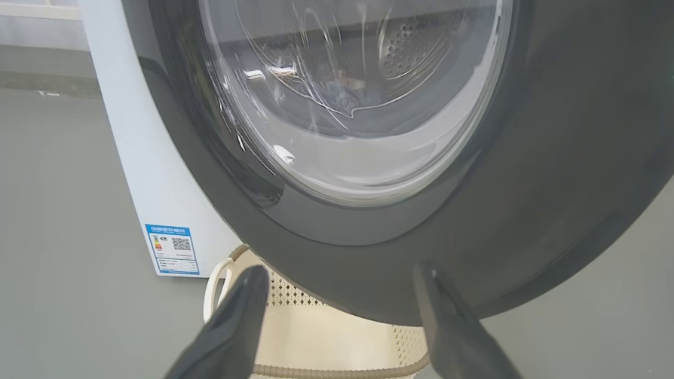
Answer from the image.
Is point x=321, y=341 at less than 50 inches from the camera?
yes
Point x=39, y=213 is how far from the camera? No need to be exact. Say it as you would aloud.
thirty inches
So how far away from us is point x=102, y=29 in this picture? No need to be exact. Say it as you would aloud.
sixteen inches
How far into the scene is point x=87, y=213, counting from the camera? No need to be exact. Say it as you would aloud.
thirty inches
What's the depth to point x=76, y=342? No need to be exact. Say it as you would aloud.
twenty-one inches
